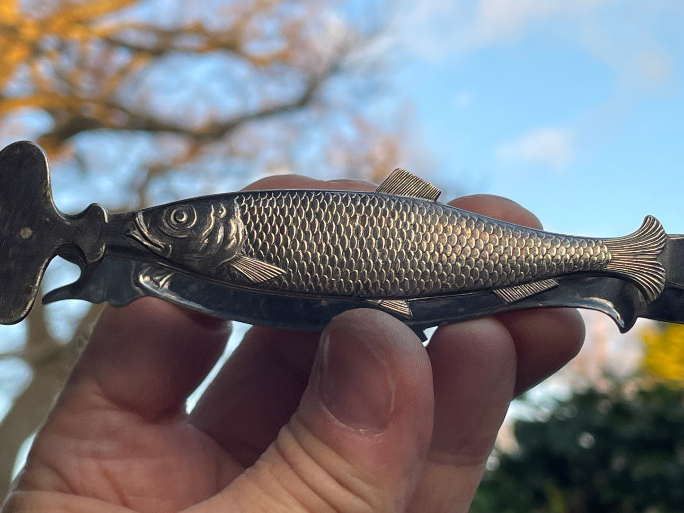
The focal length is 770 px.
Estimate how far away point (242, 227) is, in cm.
13.3
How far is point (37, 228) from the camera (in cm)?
13.0
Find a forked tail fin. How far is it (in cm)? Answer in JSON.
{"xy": [640, 257], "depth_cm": 13.7}
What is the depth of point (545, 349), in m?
0.150
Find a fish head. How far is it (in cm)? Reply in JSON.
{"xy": [190, 233], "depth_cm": 13.4}
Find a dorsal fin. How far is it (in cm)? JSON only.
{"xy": [408, 186], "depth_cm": 14.1}
